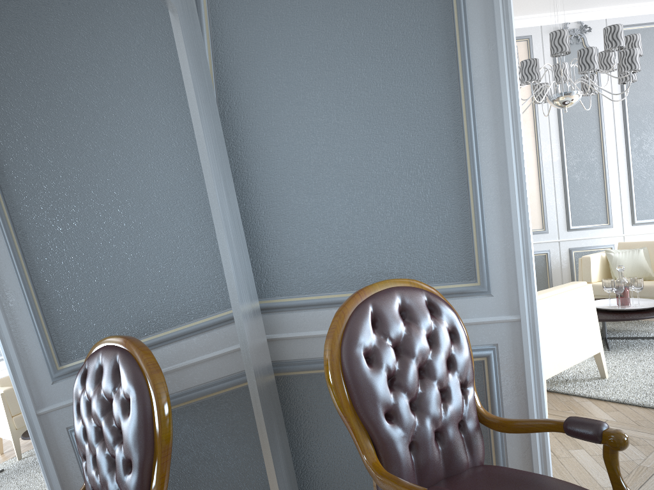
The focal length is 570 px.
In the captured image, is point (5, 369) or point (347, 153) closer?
point (5, 369)

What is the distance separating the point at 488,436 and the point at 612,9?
484 cm

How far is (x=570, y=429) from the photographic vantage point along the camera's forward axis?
1.38 m

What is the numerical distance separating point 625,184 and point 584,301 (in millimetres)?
2699

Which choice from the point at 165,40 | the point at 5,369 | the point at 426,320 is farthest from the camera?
the point at 426,320

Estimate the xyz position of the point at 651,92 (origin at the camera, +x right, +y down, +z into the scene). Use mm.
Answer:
(2983, -1308, 5201)

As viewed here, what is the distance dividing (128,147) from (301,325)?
0.95m

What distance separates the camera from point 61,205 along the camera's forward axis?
69cm

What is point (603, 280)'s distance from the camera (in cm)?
398

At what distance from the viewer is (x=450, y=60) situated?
1708 millimetres

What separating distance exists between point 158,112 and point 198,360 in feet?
1.64

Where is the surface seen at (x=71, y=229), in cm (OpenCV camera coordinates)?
(-32, -1, 70)

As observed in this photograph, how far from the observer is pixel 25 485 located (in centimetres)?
52

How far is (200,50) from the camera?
1.59 meters

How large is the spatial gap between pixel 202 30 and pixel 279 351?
1.01 m

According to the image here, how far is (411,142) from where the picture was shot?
172 cm

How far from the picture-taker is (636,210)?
5231 mm

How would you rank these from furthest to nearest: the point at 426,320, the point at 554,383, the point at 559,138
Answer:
the point at 559,138
the point at 554,383
the point at 426,320

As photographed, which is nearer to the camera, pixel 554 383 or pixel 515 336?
pixel 515 336

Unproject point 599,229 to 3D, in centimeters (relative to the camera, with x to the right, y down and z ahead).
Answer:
(253, -5, 525)

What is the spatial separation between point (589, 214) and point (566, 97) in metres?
1.81

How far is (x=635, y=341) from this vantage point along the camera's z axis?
387cm

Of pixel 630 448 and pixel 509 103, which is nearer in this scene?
pixel 509 103
